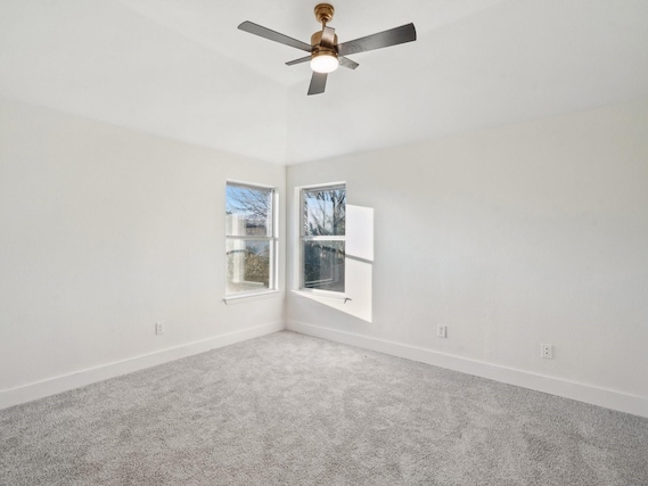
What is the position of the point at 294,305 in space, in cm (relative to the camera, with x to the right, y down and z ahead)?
(-40, 83, 493)

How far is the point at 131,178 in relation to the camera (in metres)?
3.37

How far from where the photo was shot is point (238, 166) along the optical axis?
4367 mm

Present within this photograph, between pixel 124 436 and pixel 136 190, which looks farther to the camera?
pixel 136 190

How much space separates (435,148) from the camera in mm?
3699

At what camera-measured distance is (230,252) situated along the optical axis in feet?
14.7

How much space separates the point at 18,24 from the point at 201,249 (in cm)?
235

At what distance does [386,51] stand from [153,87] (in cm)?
188

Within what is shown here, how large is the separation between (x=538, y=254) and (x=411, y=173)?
4.57 feet

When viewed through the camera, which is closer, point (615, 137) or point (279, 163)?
point (615, 137)

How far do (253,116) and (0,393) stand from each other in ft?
10.2

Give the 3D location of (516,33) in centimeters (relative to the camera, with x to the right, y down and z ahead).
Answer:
(124, -135, 244)

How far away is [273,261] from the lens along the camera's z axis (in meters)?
4.96

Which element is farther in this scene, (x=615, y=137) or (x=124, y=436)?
(x=615, y=137)

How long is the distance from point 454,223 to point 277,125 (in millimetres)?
2138

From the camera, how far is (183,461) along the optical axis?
2.05 metres

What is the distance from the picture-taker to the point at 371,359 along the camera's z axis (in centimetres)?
383

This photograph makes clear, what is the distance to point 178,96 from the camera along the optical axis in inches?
125

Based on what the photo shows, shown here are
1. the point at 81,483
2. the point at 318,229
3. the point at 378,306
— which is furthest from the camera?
the point at 318,229

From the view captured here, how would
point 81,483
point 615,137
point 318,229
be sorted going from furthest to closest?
point 318,229
point 615,137
point 81,483

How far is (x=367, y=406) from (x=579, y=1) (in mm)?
2886

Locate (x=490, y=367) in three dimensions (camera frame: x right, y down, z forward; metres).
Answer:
(1.48, 1.11, 3.36)

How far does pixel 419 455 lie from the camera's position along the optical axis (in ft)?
7.07
